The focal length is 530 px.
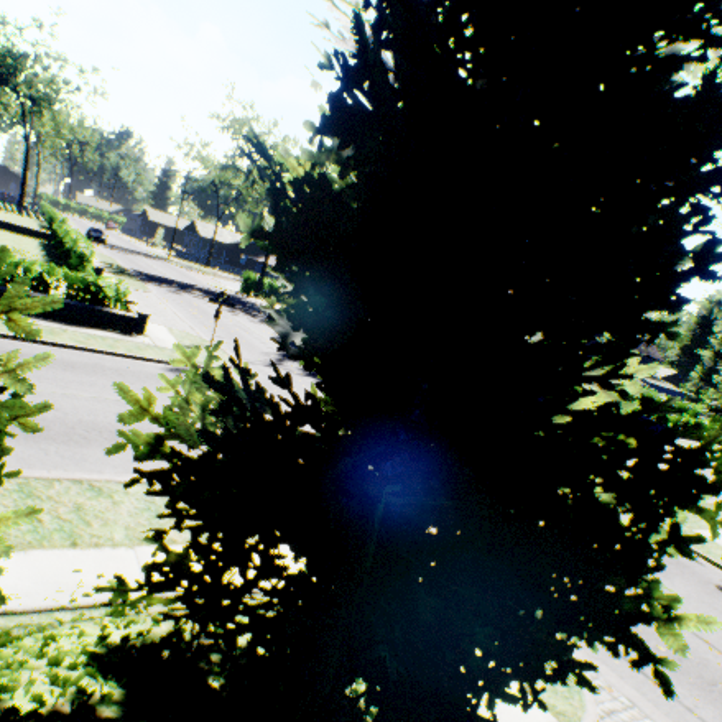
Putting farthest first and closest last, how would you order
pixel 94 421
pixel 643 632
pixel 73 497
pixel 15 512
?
pixel 94 421, pixel 643 632, pixel 73 497, pixel 15 512

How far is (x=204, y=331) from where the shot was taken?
1012 inches

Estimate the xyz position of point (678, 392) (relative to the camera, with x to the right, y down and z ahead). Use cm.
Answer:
(4424, 453, 7505)

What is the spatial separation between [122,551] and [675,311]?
687cm

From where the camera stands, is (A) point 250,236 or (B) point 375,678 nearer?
(B) point 375,678

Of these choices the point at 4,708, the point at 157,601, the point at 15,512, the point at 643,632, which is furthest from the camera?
the point at 643,632

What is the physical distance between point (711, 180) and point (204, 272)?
7194 centimetres

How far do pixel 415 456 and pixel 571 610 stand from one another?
179 cm

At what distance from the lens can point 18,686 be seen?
426 centimetres

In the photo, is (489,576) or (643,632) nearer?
(489,576)

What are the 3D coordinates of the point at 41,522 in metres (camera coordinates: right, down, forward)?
(-4.33, 2.18, 6.90)

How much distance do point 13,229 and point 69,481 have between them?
149 ft

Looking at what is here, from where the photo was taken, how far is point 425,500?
3093 millimetres

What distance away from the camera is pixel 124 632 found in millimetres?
5434

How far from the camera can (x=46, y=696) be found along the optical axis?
427 cm

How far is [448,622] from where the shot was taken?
12.5ft

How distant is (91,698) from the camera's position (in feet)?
14.2

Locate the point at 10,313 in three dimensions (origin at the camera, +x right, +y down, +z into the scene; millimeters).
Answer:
(-1633, -218, 2404)

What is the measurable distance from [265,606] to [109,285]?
1770 centimetres

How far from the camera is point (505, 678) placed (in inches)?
124

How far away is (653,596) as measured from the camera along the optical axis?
12.1 feet

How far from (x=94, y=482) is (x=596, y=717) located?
7918 mm

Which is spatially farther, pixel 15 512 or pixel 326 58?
pixel 326 58
